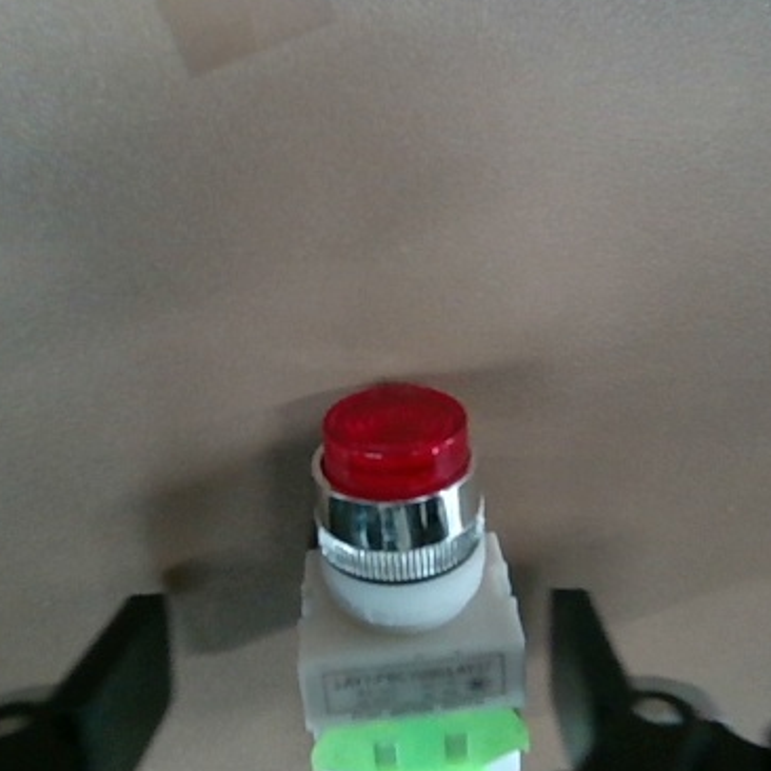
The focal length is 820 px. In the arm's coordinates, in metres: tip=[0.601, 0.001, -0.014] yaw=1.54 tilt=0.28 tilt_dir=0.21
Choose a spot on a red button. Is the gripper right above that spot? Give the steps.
Red button: pixel (397, 614)
Going straight down, the gripper lands at: (362, 623)
Error right in the picture: about 0.006 m
Error up in the picture: about 0.023 m
Picture right, in the arm's axes = (cos(yaw), sin(yaw)) = (cos(1.54), sin(1.54)) = (0.031, 1.000)
Picture up, in the arm's axes = (-sin(yaw), cos(yaw)) = (-1.000, 0.031)
Move = error right * picture right + error up * picture up = 0.006 * (0.031, 1.000) + 0.023 * (-1.000, 0.031) = (-0.023, 0.007) m
Target = tip + move = (0.601, 0.001) + (-0.023, 0.007) = (0.578, 0.008) m
Length of the move = sqrt((-0.023)^2 + 0.007^2) = 0.024 m
Lined up (within 0.02 m)? 0.024 >= 0.02, so no
